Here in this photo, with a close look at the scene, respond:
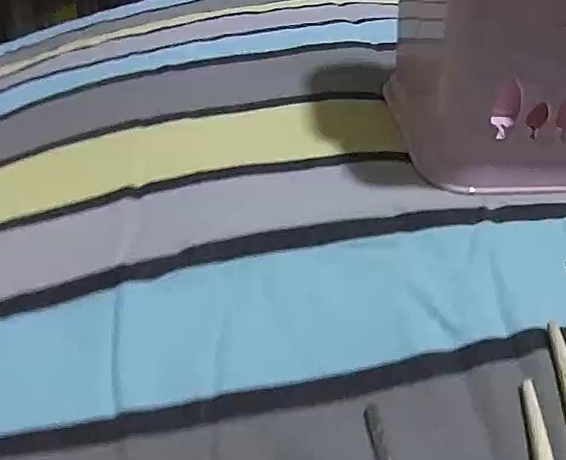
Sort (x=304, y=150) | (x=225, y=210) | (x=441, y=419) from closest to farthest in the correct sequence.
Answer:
(x=441, y=419) < (x=225, y=210) < (x=304, y=150)

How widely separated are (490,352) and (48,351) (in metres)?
0.14

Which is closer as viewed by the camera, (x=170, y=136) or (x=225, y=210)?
(x=225, y=210)

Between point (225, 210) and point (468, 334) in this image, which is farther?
point (225, 210)

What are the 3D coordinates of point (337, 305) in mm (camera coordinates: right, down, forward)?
(16, 23, 151)

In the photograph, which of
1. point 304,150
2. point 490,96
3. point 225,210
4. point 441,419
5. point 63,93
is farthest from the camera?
point 63,93

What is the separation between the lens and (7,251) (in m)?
0.19

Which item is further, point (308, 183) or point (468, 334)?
point (308, 183)

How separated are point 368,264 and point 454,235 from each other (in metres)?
0.03

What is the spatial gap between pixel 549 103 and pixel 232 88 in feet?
0.50

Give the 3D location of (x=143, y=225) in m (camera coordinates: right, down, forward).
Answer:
(-0.052, -0.003, 0.186)

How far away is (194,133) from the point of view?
229 mm

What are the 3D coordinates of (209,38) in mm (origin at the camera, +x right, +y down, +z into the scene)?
(-51, -128, 320)

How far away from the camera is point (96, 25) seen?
417 mm

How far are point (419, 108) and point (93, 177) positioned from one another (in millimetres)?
139

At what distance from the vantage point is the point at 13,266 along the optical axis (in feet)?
0.59

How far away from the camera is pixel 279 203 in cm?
18.7

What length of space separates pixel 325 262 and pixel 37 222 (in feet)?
0.40

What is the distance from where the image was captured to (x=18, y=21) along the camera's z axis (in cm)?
114.4

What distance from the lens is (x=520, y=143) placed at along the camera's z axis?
0.18 meters

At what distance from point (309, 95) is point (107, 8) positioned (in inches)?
51.65

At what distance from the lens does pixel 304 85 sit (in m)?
0.26

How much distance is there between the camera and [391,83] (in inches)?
9.46
